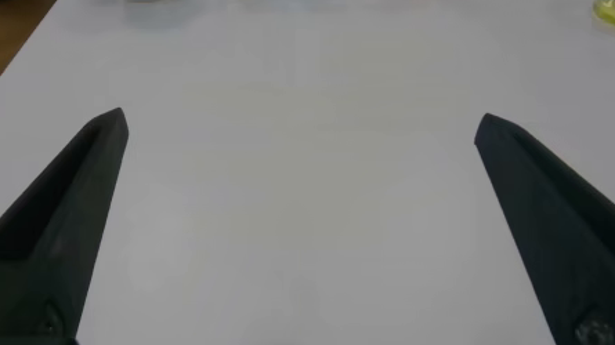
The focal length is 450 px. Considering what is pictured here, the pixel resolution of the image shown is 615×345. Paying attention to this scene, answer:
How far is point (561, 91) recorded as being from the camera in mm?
377

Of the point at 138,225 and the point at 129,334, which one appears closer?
the point at 129,334

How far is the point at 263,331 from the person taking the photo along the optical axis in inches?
9.07

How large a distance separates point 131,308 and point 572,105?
1.146ft

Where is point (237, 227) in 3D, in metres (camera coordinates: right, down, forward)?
(-0.043, 0.033, 0.272)

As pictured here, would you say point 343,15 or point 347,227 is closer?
point 347,227

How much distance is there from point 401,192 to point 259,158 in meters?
0.098

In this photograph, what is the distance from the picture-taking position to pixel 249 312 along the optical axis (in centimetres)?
23.7

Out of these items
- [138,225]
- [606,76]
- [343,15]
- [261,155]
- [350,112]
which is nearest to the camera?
[138,225]

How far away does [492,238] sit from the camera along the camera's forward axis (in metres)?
0.276

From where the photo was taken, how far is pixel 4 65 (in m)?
1.599

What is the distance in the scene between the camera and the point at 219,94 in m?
0.359

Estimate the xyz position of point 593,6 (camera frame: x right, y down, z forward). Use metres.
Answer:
(0.288, -0.169, 0.467)

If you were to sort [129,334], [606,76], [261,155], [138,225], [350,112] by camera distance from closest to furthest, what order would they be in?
[129,334]
[138,225]
[261,155]
[350,112]
[606,76]

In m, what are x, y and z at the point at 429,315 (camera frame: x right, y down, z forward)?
(0.062, 0.073, 0.242)

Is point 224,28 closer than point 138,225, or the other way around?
point 138,225

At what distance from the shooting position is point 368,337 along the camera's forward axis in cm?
23.2

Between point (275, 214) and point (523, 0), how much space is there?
38.2cm

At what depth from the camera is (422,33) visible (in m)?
0.432

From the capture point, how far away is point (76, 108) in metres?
0.341

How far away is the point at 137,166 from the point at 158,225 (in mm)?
55

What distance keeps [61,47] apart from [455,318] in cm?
40.1

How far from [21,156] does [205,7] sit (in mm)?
248
